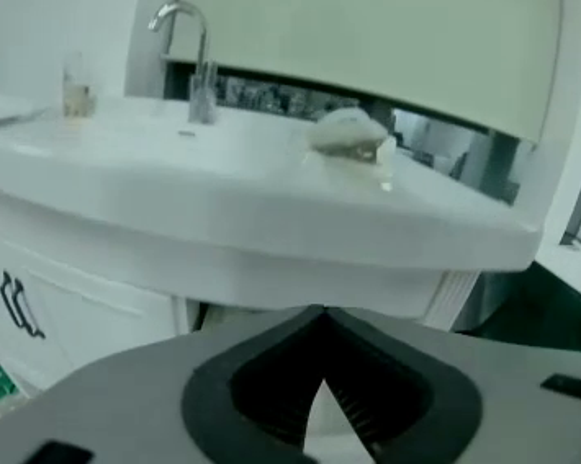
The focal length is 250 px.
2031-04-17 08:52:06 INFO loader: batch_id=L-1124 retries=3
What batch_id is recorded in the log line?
L-1124
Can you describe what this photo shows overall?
A white bathroom-style vanity with a sink counter fills most of the view, with a curved metal faucet at the back left and a pale, crumpled-looking item near the right. Below the counter is a white cabinet with dark handles, and a pale panel hangs above a mirror-like strip. A grey and black gripper shows along the bottom edge.
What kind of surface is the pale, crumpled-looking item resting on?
A glossy white sink counter.
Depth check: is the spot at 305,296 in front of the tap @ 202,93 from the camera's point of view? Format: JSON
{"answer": true}
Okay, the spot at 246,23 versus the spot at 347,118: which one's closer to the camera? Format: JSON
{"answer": "spot at 347,118"}
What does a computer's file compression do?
It encodes data in a more compact form so that it takes up less storage space.
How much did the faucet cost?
The photo doesn't show what the faucet cost, so I can't tell.
